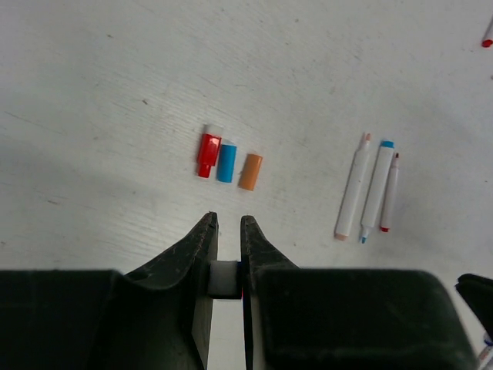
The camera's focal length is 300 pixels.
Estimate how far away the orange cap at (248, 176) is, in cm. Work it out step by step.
Physical size ≈ 3.0 cm
Edge pixels: (245, 189), (255, 155)
Size in the image = √((255 - 245)² + (189 - 155)²) = 35 px
Depth = focal length × physical size / size in the image = 300 × 3.0 / 35 = 25.7 cm
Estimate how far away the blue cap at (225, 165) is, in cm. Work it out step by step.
Physical size ≈ 3.1 cm
Edge pixels: (223, 182), (228, 144)
Size in the image = √((228 - 223)² + (182 - 144)²) = 38 px
Depth = focal length × physical size / size in the image = 300 × 3.1 / 38 = 24.5 cm
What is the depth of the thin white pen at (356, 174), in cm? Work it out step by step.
Physical size ≈ 11.2 cm
Edge pixels: (340, 239), (367, 133)
Size in the image = √((367 - 340)² + (239 - 133)²) = 109 px
Depth = focal length × physical size / size in the image = 300 × 11.2 / 109 = 30.8 cm
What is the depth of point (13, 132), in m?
0.192
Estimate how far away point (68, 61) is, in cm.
19.7
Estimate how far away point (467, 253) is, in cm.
42.5
